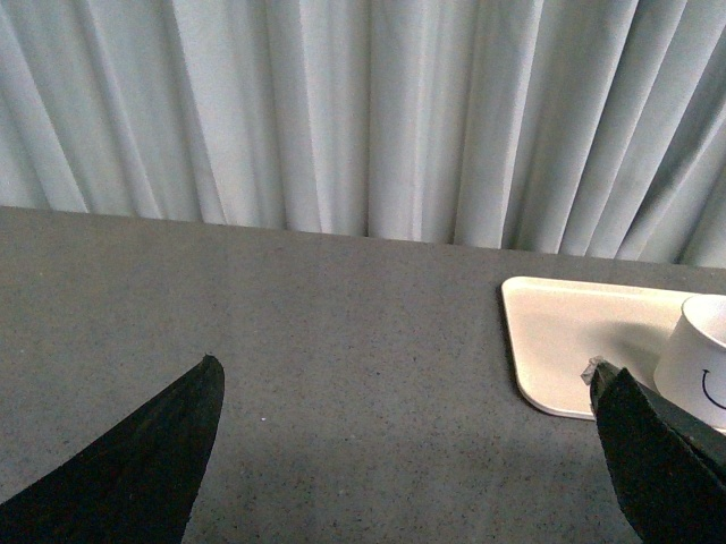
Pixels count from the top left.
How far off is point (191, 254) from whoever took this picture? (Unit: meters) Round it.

0.66 m

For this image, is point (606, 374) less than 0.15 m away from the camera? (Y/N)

Y

